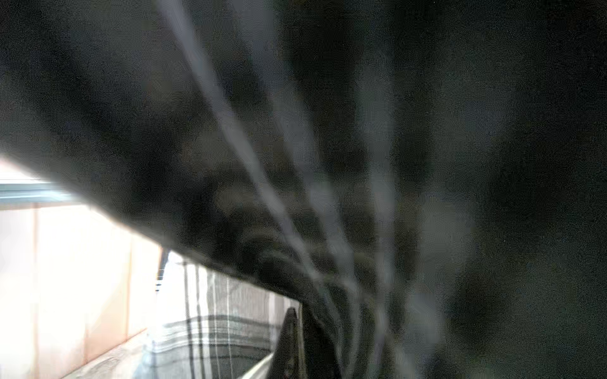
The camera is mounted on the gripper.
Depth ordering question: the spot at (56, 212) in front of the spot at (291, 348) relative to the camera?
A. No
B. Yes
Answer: A. No
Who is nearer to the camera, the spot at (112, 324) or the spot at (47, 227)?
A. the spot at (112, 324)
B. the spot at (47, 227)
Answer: B. the spot at (47, 227)
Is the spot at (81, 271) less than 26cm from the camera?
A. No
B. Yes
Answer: A. No
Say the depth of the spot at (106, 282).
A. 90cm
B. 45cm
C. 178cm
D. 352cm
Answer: B. 45cm
